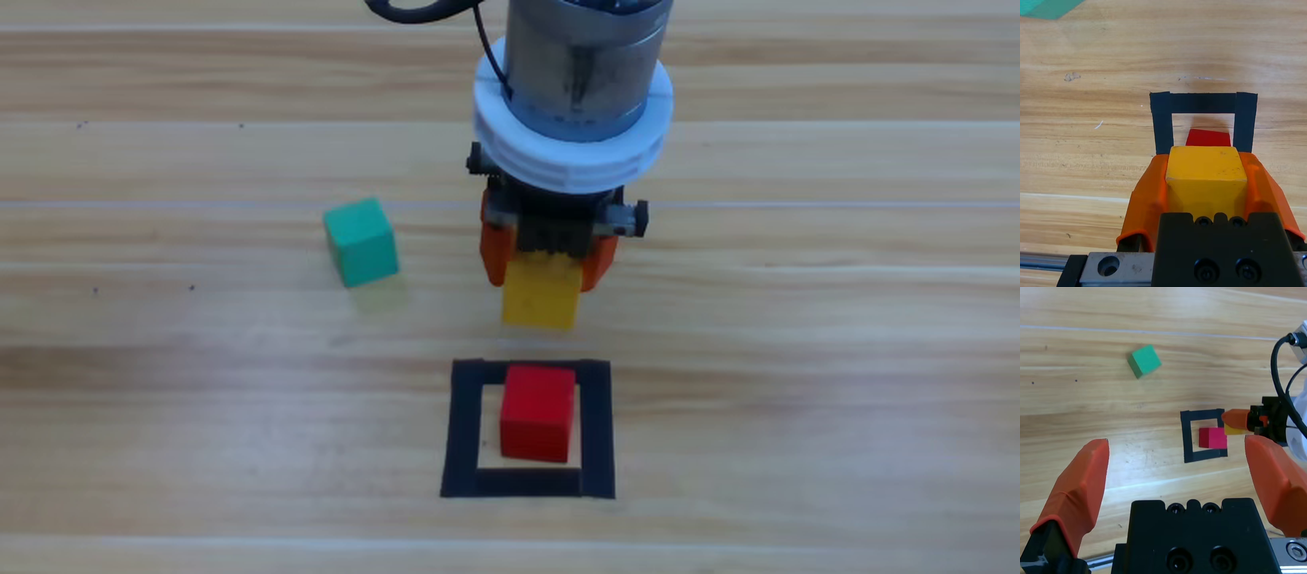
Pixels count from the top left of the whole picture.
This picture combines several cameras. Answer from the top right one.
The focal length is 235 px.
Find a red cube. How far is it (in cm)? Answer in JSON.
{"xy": [1209, 137], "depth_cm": 22.8}
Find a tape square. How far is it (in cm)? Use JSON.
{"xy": [1161, 122], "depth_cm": 23.9}
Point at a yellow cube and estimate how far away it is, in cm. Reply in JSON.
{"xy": [1206, 173], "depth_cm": 11.8}
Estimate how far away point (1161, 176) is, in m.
0.117
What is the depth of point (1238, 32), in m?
0.196
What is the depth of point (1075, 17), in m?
0.203
